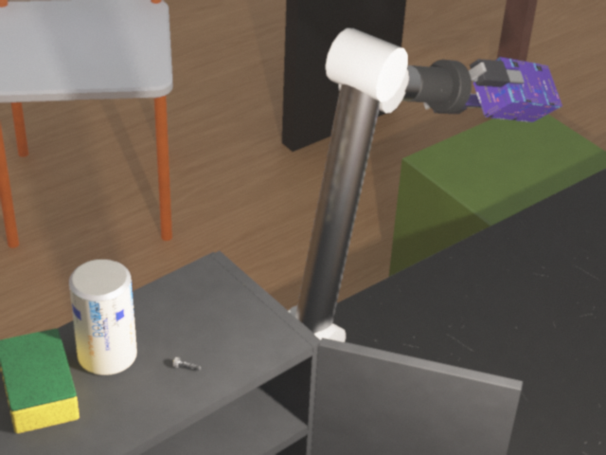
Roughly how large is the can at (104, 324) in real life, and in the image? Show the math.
True size: about 13.2 cm
Endpoints: (97, 259), (110, 373)
Size in pixels = sqrt((110 - 97)^2 + (373 - 259)^2) = 115 px
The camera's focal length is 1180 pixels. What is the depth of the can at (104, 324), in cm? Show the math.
Depth = focal length * true size / size in pixels = 1180 * 13.2 / 115 = 135.4 cm
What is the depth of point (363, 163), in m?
1.482
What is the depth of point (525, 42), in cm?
323.7
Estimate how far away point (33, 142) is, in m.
3.265
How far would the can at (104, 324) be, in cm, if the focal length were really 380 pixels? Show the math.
Depth = focal length * true size / size in pixels = 380 * 13.2 / 115 = 43.6 cm
